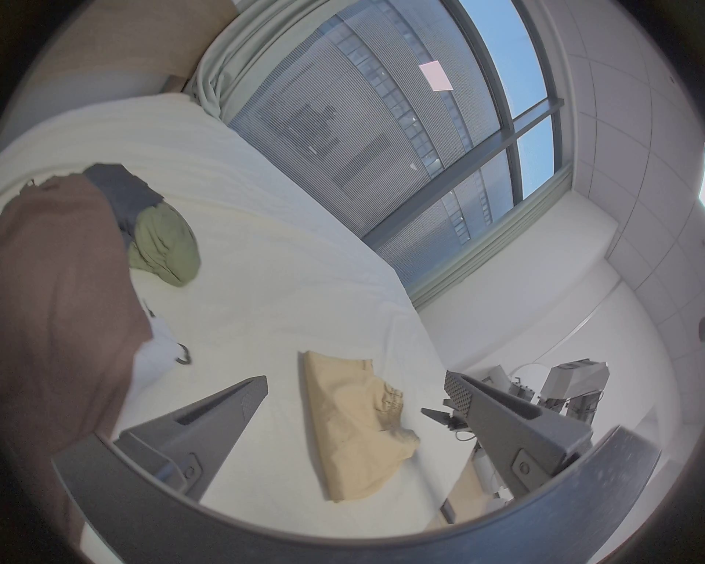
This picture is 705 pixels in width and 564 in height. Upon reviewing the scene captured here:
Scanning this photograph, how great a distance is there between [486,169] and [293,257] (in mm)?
1769

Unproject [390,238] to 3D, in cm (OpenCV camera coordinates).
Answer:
(29.2, -36.4, 149.3)

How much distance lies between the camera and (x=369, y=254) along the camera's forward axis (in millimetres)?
1263

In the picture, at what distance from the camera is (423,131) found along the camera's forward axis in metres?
1.054

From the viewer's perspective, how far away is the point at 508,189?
4.885 feet

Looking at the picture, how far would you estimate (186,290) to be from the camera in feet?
0.719

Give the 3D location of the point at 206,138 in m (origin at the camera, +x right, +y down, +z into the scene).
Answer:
(-0.508, -0.498, 0.445)

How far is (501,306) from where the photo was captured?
161.9 centimetres

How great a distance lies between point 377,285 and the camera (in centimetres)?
96.4

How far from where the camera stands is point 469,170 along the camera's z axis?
1.191m

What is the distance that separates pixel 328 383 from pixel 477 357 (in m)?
2.160

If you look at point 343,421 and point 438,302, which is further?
point 438,302

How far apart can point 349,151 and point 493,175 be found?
4.320ft

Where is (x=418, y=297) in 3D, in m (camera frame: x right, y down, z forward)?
(0.678, 0.151, 1.958)

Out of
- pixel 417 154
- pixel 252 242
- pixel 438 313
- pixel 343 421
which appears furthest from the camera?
pixel 438 313

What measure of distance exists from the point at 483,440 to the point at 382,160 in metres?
1.447

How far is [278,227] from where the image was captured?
52.3cm

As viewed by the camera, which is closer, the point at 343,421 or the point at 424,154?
the point at 343,421

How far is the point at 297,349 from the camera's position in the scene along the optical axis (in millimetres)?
331

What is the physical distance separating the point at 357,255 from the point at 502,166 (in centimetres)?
163.4

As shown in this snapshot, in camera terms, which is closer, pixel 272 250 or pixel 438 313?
pixel 272 250

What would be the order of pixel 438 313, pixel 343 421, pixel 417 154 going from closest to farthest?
pixel 343 421 → pixel 417 154 → pixel 438 313

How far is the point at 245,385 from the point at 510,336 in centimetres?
234.1
